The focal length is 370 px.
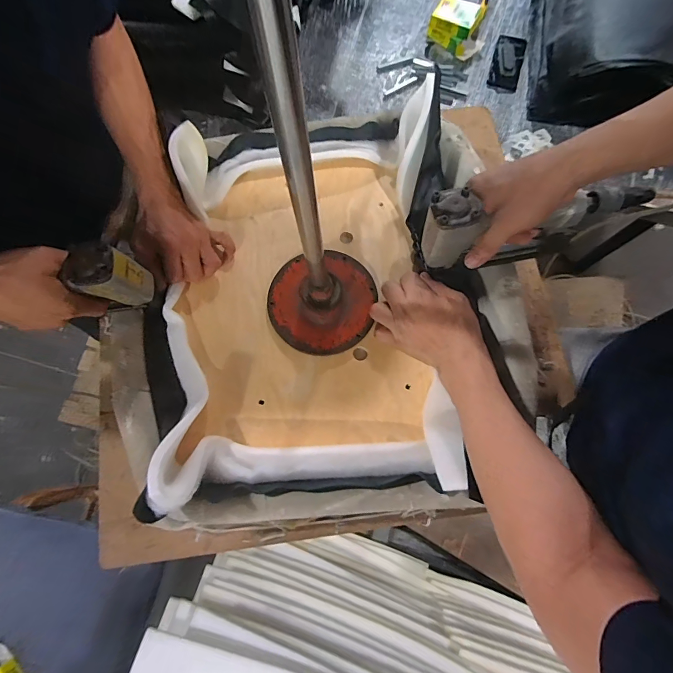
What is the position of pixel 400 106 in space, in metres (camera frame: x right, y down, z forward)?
(0.173, -0.619, 1.003)

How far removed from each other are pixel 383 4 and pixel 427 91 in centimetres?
90.2

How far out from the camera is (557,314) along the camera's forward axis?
1.329 meters

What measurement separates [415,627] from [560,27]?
1.428 metres

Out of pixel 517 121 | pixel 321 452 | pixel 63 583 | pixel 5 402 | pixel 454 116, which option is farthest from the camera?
pixel 5 402

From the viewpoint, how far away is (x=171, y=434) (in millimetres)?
404

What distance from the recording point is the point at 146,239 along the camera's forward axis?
47.6 cm

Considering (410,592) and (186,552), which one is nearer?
(186,552)

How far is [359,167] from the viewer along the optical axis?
0.570 metres

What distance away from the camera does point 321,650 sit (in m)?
0.628

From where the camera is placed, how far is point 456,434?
1.465ft

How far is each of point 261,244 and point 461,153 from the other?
0.316m

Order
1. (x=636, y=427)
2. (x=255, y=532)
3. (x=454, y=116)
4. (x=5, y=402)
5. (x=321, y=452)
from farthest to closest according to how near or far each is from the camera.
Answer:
(x=5, y=402)
(x=454, y=116)
(x=255, y=532)
(x=321, y=452)
(x=636, y=427)

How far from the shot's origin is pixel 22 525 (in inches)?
33.54

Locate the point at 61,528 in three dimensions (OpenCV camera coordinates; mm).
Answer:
(-643, 450, 873)

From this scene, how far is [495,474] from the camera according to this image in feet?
1.182

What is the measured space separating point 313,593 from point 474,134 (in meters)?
0.964

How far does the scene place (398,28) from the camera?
106.8 centimetres

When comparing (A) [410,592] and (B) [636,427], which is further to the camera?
(A) [410,592]

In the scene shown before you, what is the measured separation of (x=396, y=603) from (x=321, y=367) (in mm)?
773

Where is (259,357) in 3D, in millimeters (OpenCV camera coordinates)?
(-103, 29, 500)

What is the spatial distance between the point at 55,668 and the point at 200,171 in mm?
1000

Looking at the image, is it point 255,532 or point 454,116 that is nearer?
point 255,532
